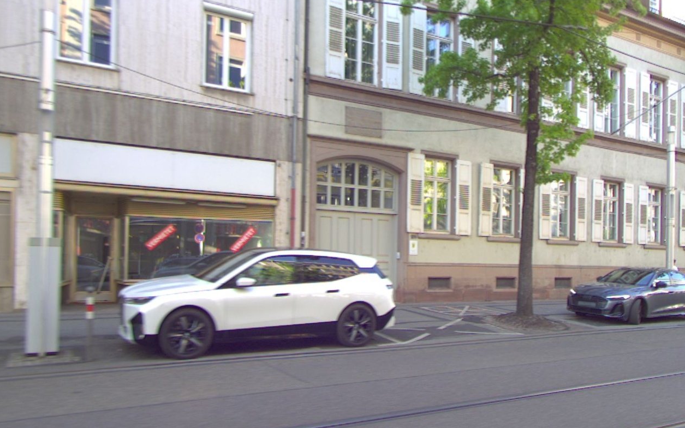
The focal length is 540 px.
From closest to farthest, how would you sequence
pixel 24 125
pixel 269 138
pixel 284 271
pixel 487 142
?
pixel 284 271 → pixel 24 125 → pixel 269 138 → pixel 487 142

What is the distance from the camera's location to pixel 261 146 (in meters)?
14.5

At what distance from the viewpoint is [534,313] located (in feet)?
42.4

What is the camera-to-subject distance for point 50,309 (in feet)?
26.5

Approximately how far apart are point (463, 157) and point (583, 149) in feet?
19.8

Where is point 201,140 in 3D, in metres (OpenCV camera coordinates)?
(-3.52, -1.76, 13.77)

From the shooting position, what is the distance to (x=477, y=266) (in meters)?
17.8

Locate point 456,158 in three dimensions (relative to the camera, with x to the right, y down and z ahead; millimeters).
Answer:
(3733, -1724, 17639)

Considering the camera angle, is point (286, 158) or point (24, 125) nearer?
point (24, 125)

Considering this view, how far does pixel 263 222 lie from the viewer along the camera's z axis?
49.0 ft

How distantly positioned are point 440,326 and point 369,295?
283 cm

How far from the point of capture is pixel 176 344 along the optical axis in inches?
320

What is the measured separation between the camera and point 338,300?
31.1ft

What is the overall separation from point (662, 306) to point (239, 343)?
11980 millimetres

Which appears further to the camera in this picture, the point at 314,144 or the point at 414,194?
the point at 414,194

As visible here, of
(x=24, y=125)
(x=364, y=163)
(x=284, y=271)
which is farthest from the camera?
(x=364, y=163)

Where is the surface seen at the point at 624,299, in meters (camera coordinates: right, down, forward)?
(7.30, 2.12, 13.53)

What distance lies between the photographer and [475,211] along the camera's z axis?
1794 centimetres

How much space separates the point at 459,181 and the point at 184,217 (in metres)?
8.77

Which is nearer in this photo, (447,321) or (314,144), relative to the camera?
(447,321)

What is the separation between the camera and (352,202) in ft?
53.0

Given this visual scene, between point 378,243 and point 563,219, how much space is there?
27.0 ft

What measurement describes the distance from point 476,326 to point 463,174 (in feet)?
22.5
